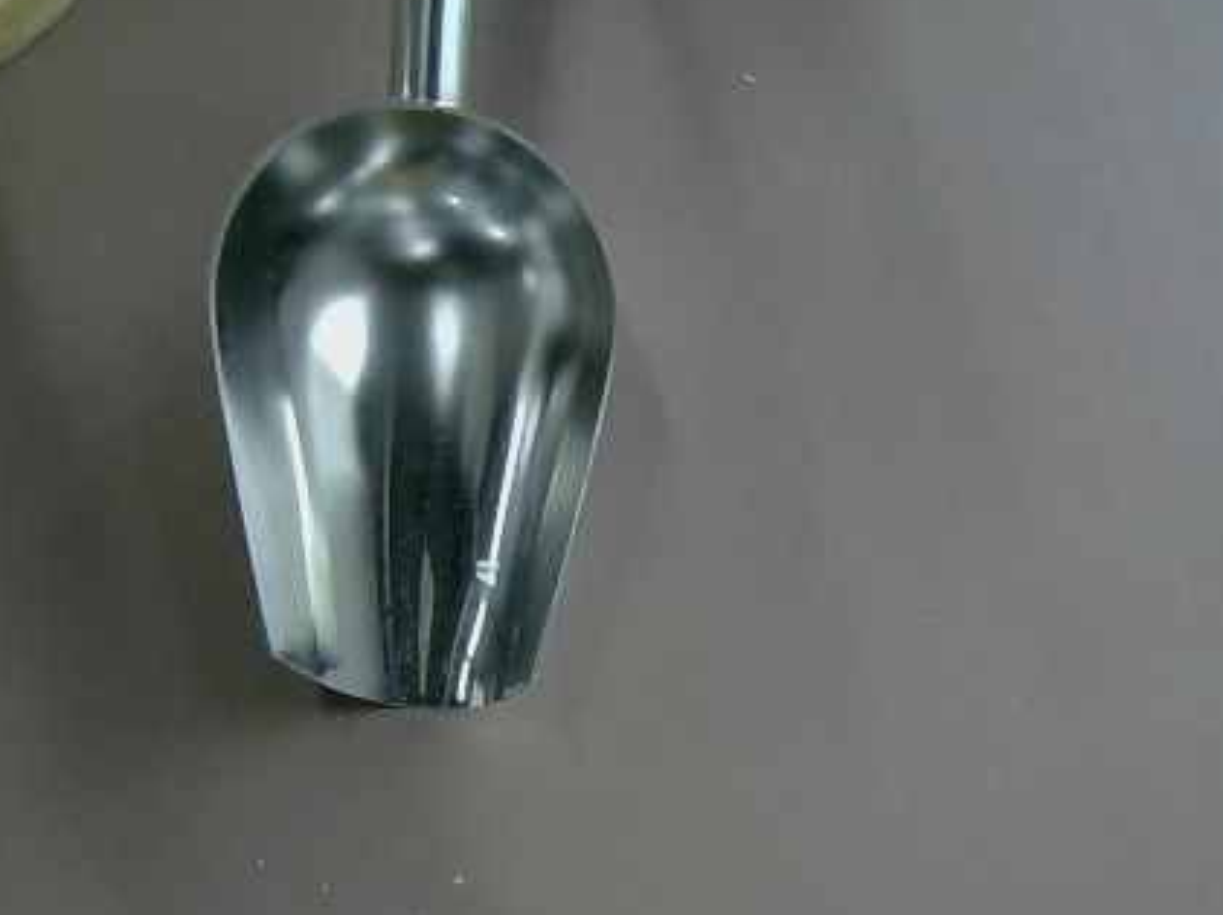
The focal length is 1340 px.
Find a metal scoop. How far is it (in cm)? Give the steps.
Position in the image: (411, 271)
Opposite edges: (213, 329), (611, 329)
Span in the image = 611 − 213 = 398 px
True span ≈ 9.6 cm
Distance from the camera = focal length × true span / span in the image = 1340 × 9.6 / 398 = 32.3 cm
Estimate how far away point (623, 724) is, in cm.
36.4
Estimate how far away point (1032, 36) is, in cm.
36.6
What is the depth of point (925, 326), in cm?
36.5
